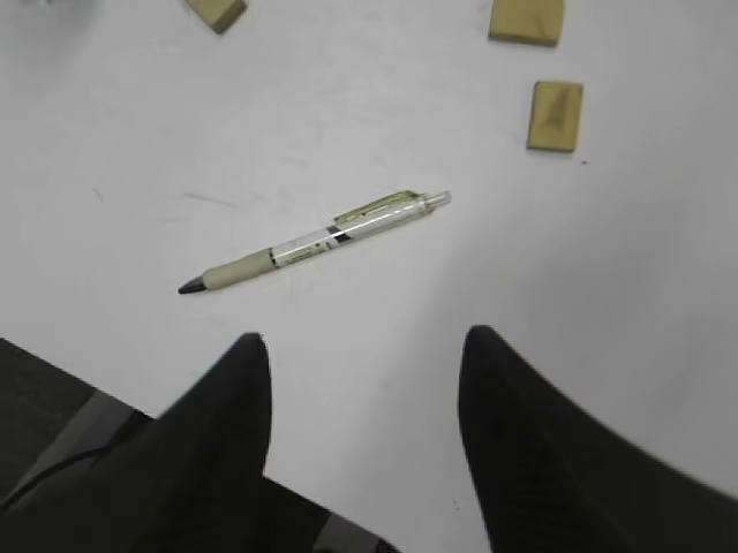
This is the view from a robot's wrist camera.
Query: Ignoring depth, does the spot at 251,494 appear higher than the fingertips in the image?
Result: no
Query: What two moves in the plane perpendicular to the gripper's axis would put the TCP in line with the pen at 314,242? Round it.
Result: left 0.02 metres, then down 0.04 metres
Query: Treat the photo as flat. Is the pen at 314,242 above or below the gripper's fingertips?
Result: above
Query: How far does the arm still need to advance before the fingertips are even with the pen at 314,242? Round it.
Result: 0.16 metres
